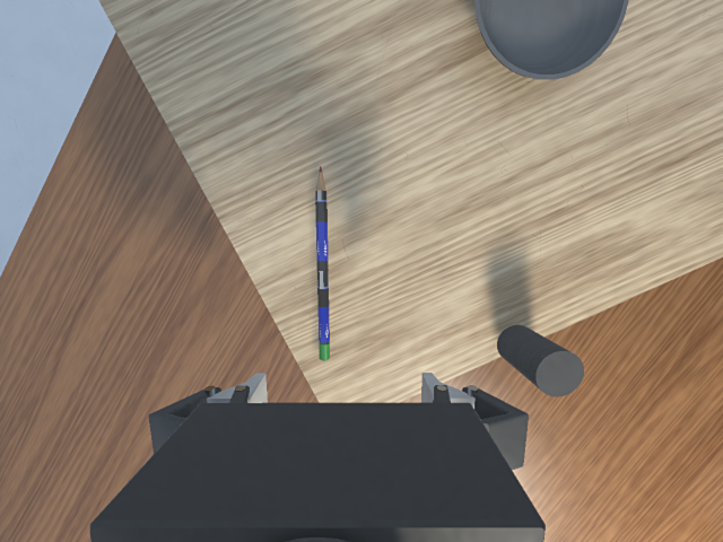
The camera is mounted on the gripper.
1. Is the gap between the fingertips and the cylinder smaller than 8.5 inches? Reply YES or NO.
YES
2. Teleop question: on the wrist feed, do I drive up or down to aim at the bowl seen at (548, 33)?
up
3. Relative to the gripper, where exactly is the pencil: left/right, above/below, ahead/behind in inches?
0.7 to the left, 2.4 up, 2.3 forward
4. What planar nudge makes the fingers point straight at point (628, 51) in inches?
7.8 to the right, 8.4 up
5. Which is closer to the gripper's jaws: point (554, 42), or point (395, 171)?
point (395, 171)
6. What's the horizontal offset of the bowl from the tool tip in this view in inches?
5.4 to the right
